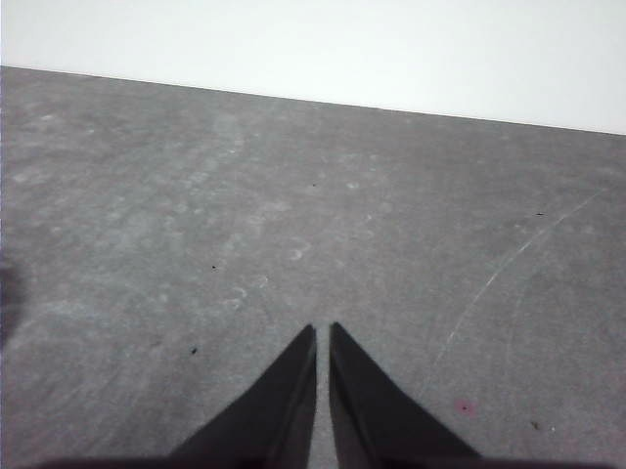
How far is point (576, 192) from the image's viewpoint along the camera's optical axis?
18.84 inches

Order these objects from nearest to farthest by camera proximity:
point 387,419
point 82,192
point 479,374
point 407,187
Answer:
point 387,419 < point 479,374 < point 82,192 < point 407,187

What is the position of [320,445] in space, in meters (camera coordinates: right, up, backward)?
(0.000, -0.106, -0.221)

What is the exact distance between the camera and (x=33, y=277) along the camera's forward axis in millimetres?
313

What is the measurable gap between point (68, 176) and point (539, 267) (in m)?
0.445

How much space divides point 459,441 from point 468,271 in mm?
295

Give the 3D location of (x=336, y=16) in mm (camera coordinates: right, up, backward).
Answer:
(22, 297, -606)

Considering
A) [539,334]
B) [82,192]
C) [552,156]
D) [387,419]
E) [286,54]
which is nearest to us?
[387,419]

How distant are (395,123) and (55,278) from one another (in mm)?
474

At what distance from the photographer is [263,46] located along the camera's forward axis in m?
0.644

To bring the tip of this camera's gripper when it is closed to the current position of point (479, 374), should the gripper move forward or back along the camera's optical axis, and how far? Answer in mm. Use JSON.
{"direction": "forward", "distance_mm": 141}

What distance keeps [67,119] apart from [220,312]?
1.402 feet

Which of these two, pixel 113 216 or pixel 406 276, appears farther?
pixel 113 216

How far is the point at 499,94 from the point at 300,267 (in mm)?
446

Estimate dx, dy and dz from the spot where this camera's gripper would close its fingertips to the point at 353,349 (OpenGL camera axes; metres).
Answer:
(0.007, 0.002, 0.019)

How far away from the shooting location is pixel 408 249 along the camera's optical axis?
370 mm

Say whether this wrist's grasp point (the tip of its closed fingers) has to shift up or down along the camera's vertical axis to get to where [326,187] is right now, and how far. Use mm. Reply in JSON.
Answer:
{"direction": "up", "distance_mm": 78}

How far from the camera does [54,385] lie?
24.0 cm

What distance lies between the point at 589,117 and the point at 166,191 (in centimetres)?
57.0

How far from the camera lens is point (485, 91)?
2.047 ft

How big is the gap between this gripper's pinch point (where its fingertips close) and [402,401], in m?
0.044

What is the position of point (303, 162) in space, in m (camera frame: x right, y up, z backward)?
(-0.020, 0.081, -0.506)

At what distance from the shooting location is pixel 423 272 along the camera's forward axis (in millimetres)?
345

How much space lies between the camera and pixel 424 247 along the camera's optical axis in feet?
1.229

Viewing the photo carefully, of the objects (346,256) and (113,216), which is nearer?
(346,256)

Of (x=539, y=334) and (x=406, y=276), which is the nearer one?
(x=539, y=334)

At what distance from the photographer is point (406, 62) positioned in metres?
0.622
